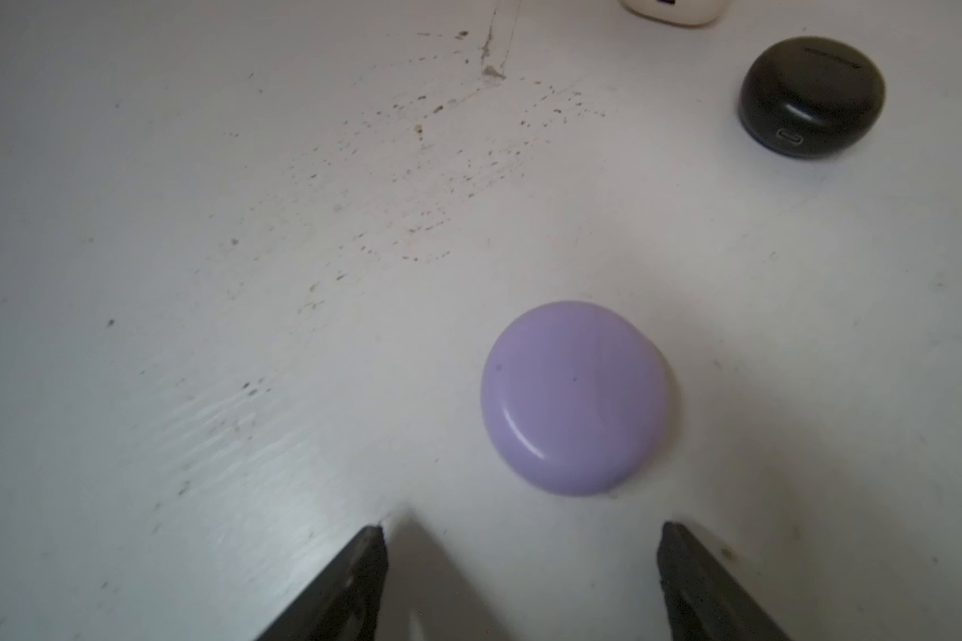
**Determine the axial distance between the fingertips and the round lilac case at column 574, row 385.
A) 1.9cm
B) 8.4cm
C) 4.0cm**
A

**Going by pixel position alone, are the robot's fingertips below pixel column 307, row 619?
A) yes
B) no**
B

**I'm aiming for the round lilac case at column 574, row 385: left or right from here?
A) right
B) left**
A

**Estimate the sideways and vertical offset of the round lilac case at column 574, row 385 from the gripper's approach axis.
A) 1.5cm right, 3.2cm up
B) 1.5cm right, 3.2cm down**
A

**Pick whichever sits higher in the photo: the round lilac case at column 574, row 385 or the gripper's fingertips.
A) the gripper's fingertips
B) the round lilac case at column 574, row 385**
B

